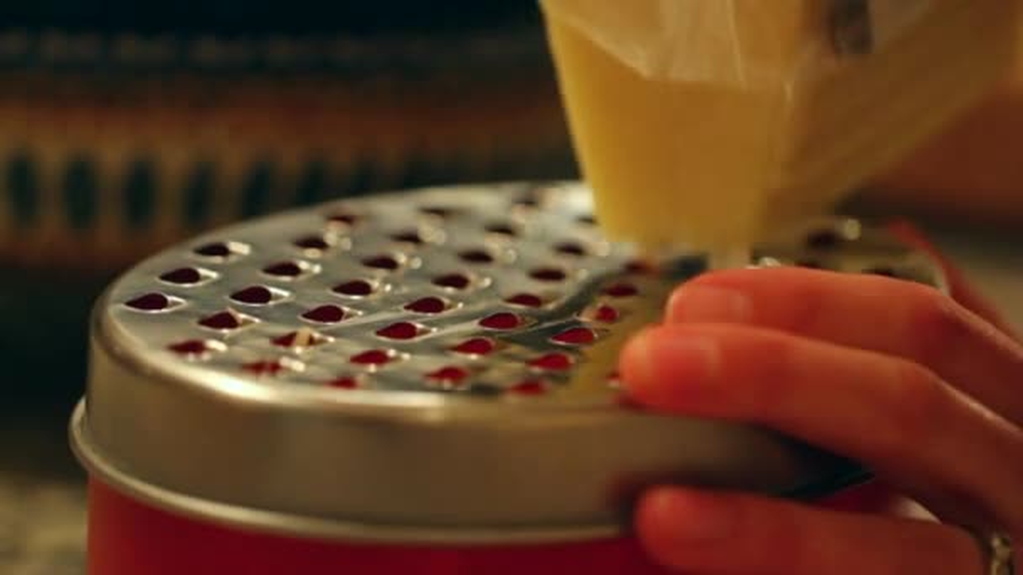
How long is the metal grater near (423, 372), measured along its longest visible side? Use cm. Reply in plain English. I'd say 12.0 centimetres.
